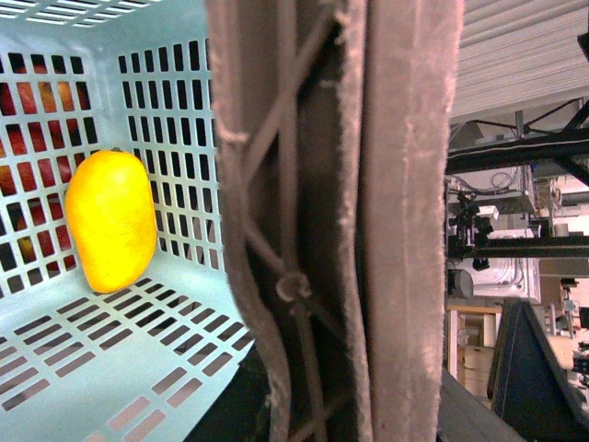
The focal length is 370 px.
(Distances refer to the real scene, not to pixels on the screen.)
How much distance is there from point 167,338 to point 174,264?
79 mm

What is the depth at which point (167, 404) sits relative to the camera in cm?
22.4

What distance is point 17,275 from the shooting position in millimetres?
289

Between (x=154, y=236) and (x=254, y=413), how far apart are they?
0.907ft

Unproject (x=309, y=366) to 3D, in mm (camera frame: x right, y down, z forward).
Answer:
(3, 29, 75)

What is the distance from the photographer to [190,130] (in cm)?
28.9

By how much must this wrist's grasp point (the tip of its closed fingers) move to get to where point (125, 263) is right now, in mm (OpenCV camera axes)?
(-148, 10, 201)

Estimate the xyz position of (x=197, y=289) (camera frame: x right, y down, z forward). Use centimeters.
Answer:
(-8.1, 5.3, 30.9)

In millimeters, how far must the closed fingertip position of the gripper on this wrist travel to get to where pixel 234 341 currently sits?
185

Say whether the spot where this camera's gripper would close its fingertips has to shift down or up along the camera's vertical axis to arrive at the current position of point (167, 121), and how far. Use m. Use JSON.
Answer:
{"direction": "up", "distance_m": 0.106}

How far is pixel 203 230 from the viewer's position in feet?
1.041

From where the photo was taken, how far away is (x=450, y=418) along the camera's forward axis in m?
0.079

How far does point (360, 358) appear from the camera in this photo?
0.244 feet

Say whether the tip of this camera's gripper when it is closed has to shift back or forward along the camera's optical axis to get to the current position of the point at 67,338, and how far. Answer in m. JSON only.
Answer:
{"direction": "forward", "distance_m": 0.162}

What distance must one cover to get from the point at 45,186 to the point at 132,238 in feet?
0.249

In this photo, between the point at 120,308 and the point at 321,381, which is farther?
the point at 120,308

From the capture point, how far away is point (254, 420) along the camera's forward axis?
2.85 inches

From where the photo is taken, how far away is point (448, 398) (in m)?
0.081

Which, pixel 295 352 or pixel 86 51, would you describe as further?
pixel 86 51

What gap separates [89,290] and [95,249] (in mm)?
43

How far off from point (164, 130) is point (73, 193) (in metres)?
0.085

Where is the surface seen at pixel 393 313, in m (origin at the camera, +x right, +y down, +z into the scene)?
(0.021, 0.018, 0.077)

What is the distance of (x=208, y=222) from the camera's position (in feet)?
1.069

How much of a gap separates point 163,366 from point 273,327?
0.204m

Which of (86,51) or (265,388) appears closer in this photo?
(265,388)
